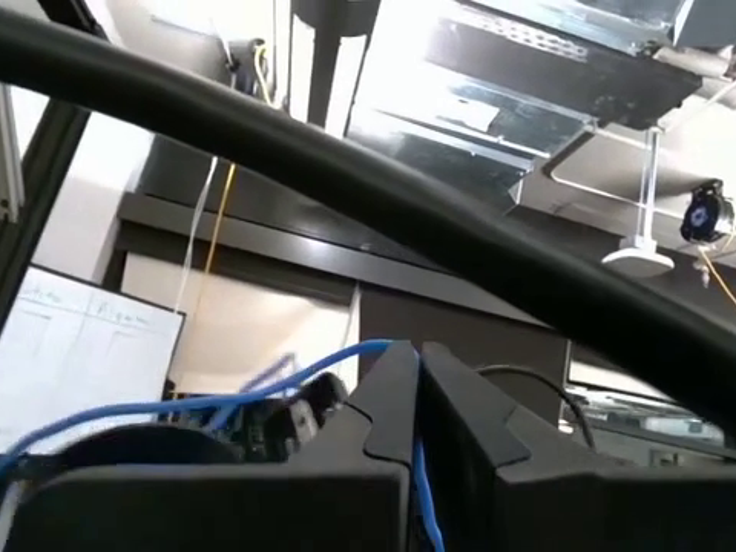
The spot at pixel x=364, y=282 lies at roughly 11 feet from the camera.
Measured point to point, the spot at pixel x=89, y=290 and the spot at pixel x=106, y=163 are 3 feet apart.
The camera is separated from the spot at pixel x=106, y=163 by 11 feet.
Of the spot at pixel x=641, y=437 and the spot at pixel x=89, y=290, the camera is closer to the spot at pixel x=89, y=290.
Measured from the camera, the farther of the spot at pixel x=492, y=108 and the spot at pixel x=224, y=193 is the spot at pixel x=224, y=193.
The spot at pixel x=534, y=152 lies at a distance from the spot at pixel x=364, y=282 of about 5 feet.
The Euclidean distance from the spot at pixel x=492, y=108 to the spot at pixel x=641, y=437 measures 9 feet.
